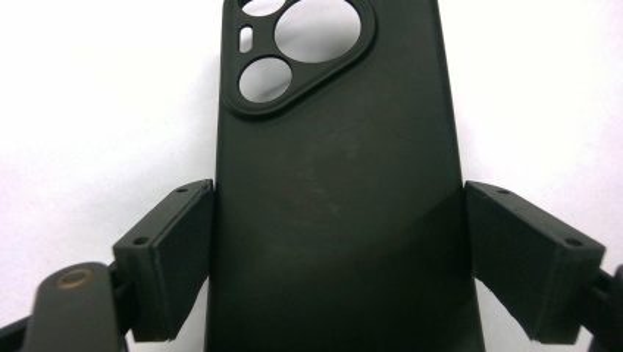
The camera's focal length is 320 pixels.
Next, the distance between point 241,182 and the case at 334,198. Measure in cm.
Approximately 2.5 cm.

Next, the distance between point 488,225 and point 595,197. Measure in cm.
Approximately 8.8 cm.

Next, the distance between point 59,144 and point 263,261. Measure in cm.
Approximately 10.2 cm.

